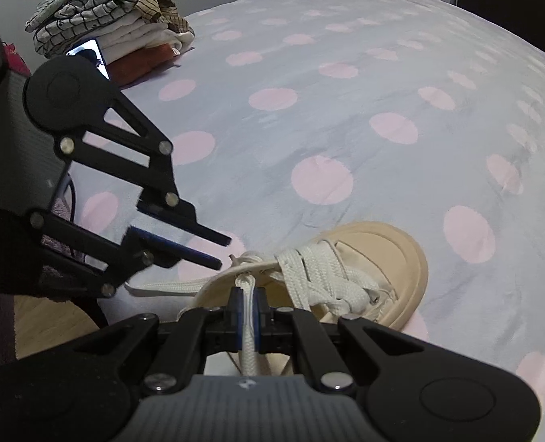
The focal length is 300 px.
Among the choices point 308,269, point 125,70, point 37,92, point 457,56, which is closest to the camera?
point 37,92

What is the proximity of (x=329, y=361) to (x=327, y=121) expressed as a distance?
378 mm

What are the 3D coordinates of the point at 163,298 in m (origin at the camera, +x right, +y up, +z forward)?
(-0.103, -0.074, 0.266)

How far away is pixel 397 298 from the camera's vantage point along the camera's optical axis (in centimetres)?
19.7

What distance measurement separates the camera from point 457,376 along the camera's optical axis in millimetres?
50

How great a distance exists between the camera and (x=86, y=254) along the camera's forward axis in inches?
5.13

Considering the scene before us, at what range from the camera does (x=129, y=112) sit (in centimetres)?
13.2

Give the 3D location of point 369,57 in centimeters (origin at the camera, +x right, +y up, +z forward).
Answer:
(20.4, 33.7, 53.0)

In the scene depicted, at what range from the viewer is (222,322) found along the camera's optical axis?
0.346ft

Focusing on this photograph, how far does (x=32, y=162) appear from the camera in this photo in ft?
0.35

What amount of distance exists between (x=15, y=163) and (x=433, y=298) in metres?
0.32

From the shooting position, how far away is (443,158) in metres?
0.35

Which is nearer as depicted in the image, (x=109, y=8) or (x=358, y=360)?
(x=358, y=360)

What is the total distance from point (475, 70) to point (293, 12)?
1.820 feet

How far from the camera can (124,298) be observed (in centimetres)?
27.1

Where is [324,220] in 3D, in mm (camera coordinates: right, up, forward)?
(53, 1, 302)

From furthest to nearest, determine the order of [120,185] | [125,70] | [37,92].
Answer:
[125,70], [120,185], [37,92]

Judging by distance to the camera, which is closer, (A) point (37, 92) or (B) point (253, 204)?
(A) point (37, 92)

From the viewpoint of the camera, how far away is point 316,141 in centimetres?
37.3

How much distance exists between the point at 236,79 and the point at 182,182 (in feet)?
0.82

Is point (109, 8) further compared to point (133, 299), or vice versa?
point (109, 8)

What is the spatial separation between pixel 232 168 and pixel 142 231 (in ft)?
0.70

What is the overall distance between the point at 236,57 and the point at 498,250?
0.57 meters
